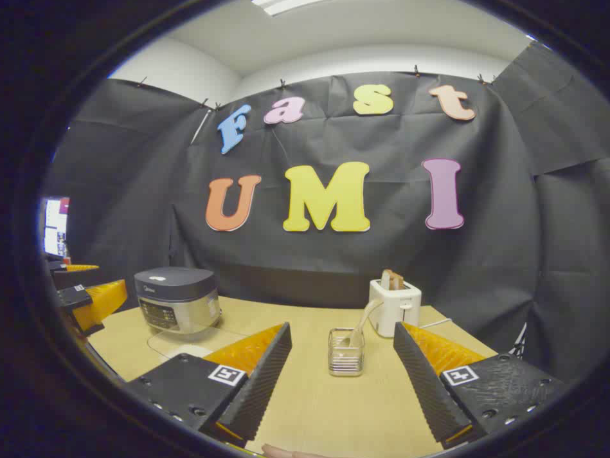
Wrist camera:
[request] I'm trying to figure out if the spot at (288, 376) or the spot at (324, 139) is closer to the camera. Which?
[reply] The spot at (288, 376)
[request] What depth would a depth sensor at the camera report for the spot at (488, 146)?
[reply] 0.576 m
[request] From this vantage point, how far off is the spot at (383, 166)?
[reply] 0.772 m
[request] how far away is the spot at (308, 217) from the camera in this shot
[reply] 0.859 m
[request] Depth to the spot at (179, 261), please.
[reply] 1.069 m
